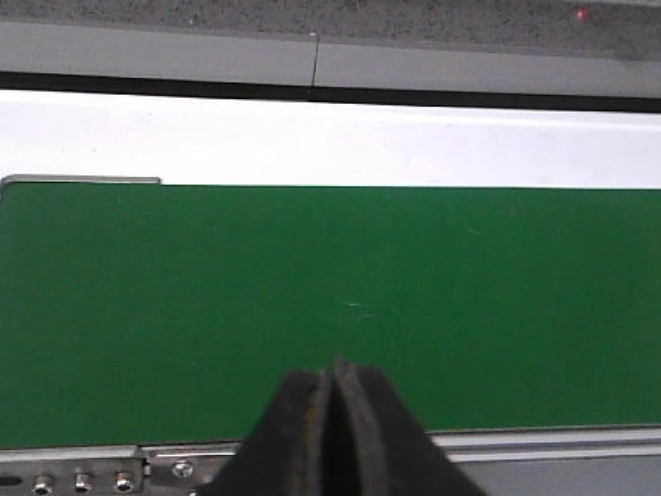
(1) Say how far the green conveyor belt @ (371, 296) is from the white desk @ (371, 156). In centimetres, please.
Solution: 20.8cm
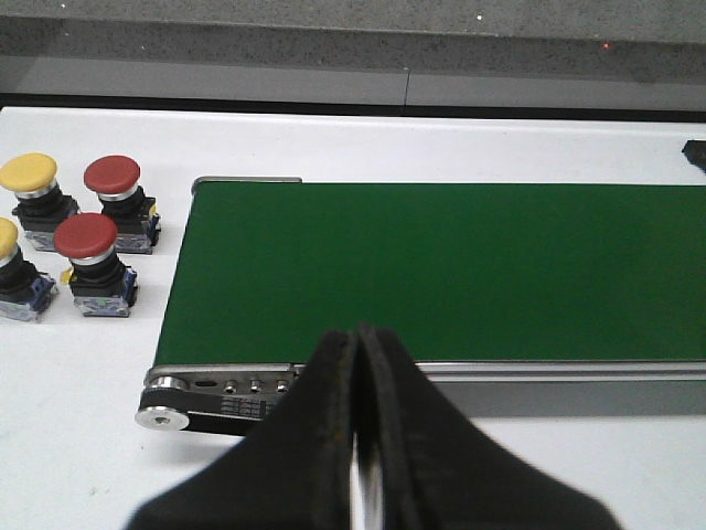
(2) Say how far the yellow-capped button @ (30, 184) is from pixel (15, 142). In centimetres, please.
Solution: 17.6cm
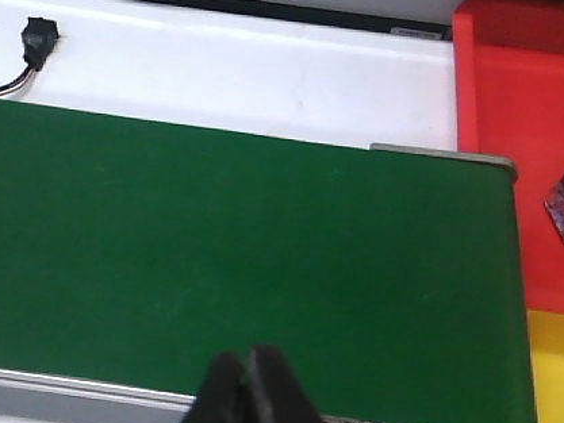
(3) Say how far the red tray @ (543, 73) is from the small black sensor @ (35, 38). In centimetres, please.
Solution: 36.2cm
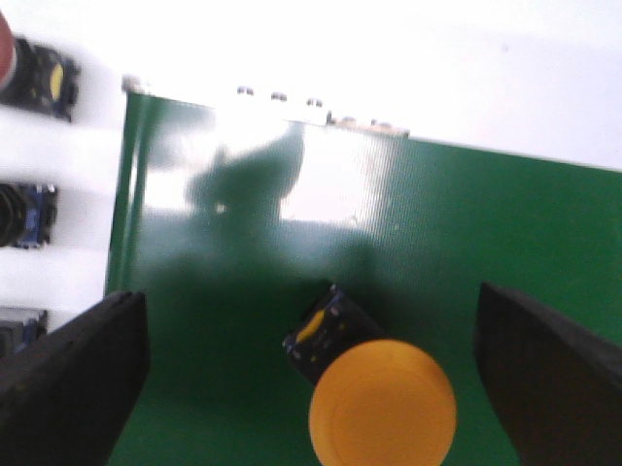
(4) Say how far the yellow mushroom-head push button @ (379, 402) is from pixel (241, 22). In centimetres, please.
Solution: 21.0cm
